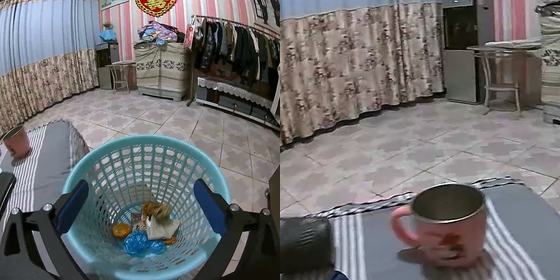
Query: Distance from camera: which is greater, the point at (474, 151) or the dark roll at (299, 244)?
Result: The point at (474, 151)
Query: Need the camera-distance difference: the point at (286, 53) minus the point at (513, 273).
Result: 1.86 metres
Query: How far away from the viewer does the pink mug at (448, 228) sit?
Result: 0.28 metres
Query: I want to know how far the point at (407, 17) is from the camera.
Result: 2.71 metres
